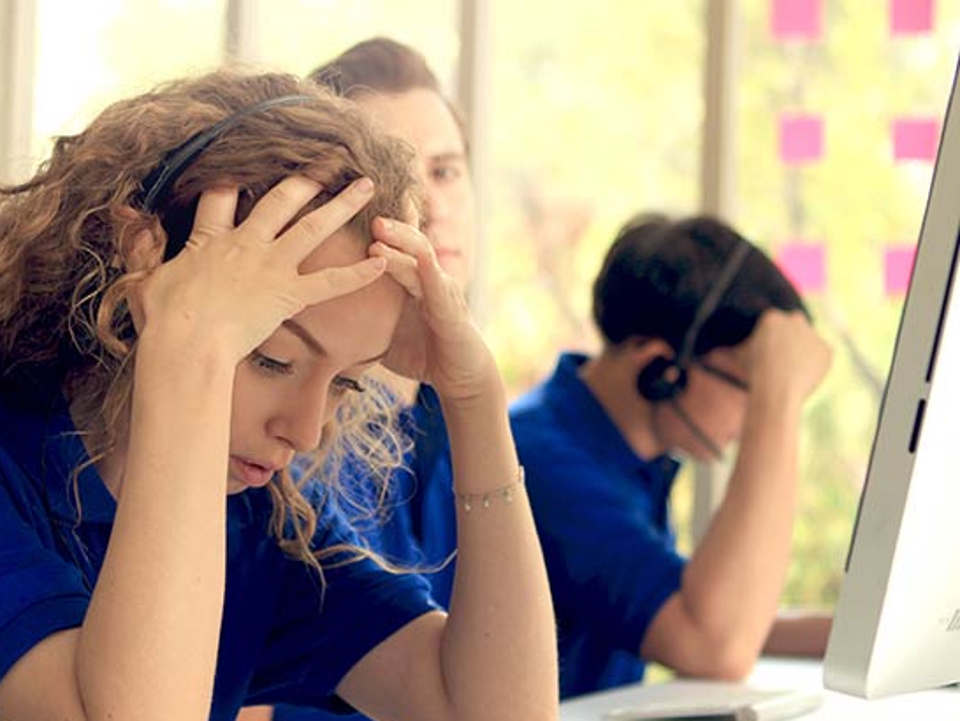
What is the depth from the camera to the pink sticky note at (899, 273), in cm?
377.6
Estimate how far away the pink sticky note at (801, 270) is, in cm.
391.0
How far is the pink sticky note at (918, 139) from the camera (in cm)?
379.0
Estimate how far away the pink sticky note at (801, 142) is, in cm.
386.4
